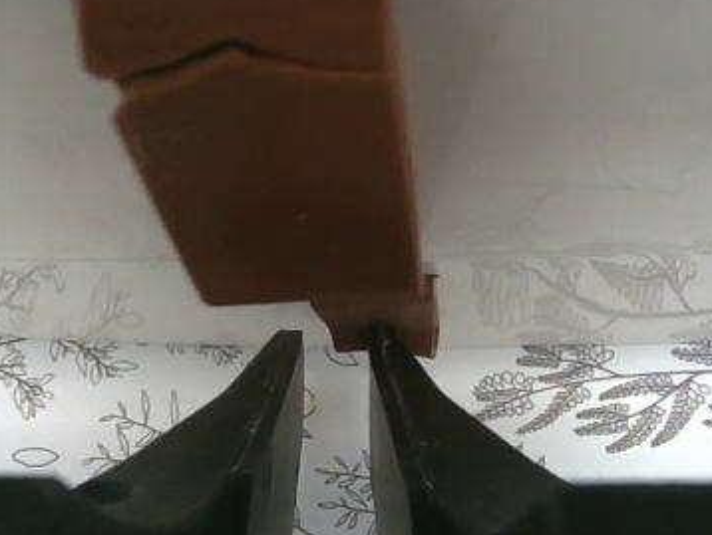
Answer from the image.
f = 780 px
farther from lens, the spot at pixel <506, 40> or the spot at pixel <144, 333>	The spot at pixel <144, 333>
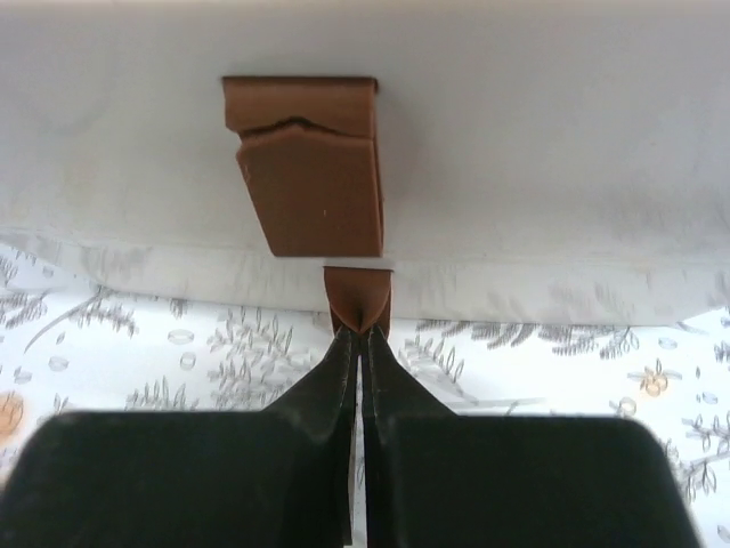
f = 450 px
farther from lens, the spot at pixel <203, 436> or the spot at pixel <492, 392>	The spot at pixel <492, 392>
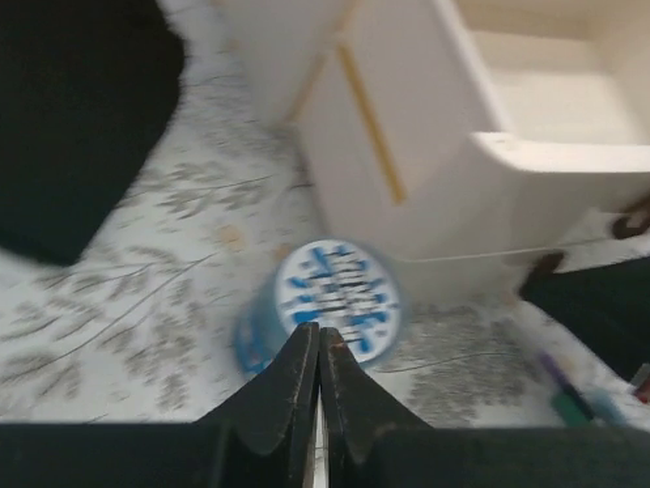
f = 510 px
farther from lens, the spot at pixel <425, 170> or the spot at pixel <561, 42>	The spot at pixel <561, 42>
